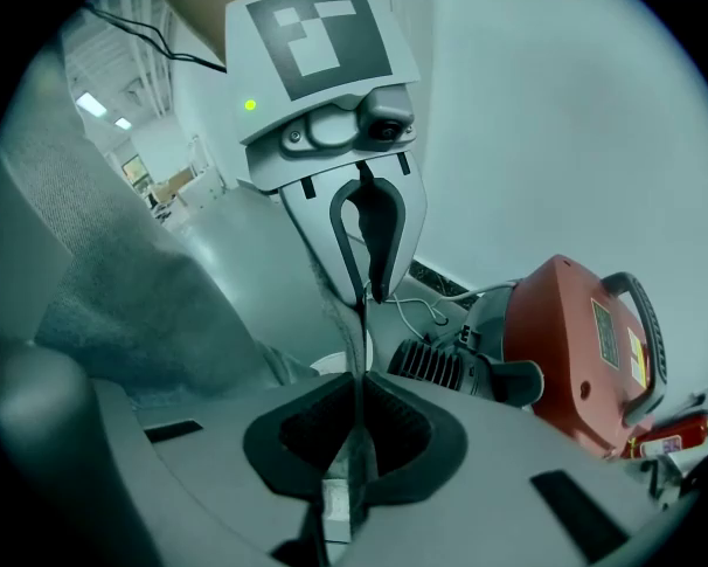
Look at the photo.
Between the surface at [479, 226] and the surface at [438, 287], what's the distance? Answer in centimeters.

27.8

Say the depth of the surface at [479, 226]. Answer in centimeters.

39.2

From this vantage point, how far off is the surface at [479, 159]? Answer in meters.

0.290

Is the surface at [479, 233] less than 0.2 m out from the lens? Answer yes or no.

no

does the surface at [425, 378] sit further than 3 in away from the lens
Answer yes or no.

yes

